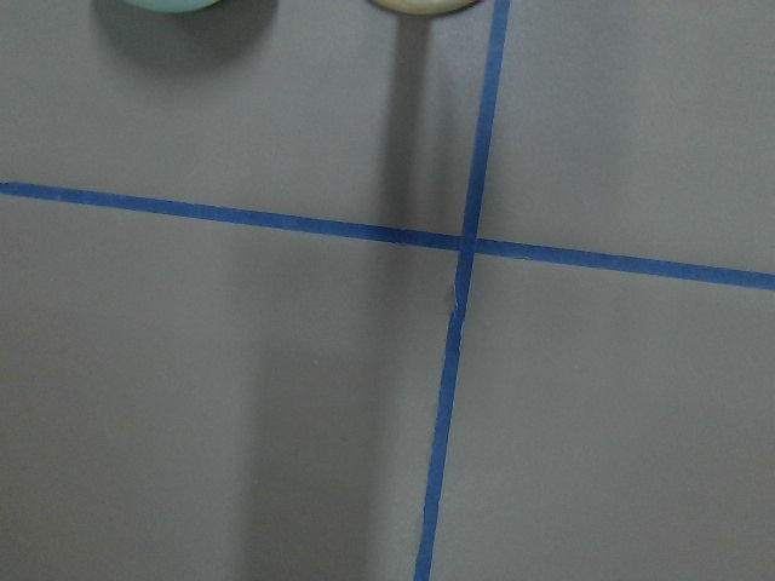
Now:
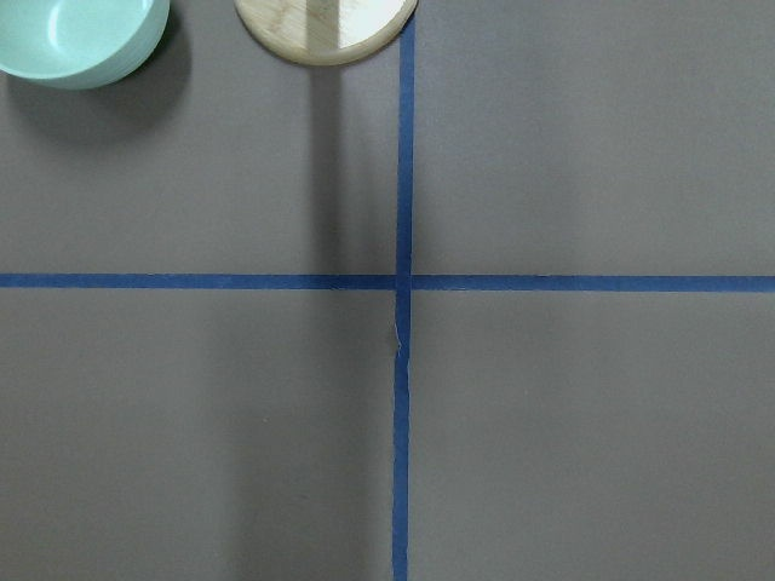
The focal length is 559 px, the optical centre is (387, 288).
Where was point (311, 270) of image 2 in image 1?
[378, 221]
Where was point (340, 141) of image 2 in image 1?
[422, 93]
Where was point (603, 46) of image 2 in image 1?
[705, 26]
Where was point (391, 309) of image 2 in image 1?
[453, 269]
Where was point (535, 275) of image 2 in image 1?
[601, 253]
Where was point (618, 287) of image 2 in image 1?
[682, 275]
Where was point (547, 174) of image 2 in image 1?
[628, 153]
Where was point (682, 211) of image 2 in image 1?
[759, 206]
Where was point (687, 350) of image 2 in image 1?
[742, 346]
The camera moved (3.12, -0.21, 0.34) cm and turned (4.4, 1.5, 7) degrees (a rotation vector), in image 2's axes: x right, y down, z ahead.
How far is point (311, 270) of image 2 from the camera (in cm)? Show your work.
Match in image 1: (378, 221)
Lens distortion: small
Corrected for the turn = (378, 221) rotated by (-4.4, -1.5, -7) degrees = (358, 267)
Shift in x = 358 - 311 = 47 px
Pixels from centre = 358 - 387 = -29 px
Depth = (focal length × move right - pixels from centre × move ahead) / shift = (559 × 3.12 - (-29) × 0.34) / 47 = (1744.08 - (-9.86)) / 47 = 1753.94 / 47 = 37.3 cm
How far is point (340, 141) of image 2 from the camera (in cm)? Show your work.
Match in image 1: (422, 93)
Lens distortion: small
Corrected for the turn = (422, 93) rotated by (-4.4, -1.5, -7) degrees = (386, 138)
Shift in x = 386 - 340 = 46 px
Pixels from centre = 386 - 387 = -1 px
Depth = (focal length × move right - pixels from centre × move ahead) / shift = (559 × 3.12 - (-1) × 0.34) / 46 = (1744.08 - (-0.34)) / 46 = 1744.42 / 46 = 37.9 cm
